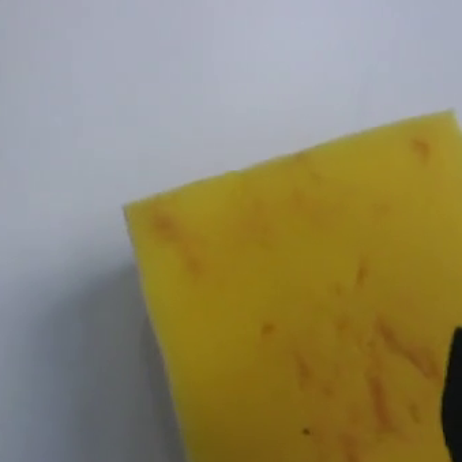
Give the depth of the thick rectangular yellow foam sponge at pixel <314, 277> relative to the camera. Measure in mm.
175
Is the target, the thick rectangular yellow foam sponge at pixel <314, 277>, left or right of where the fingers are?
right
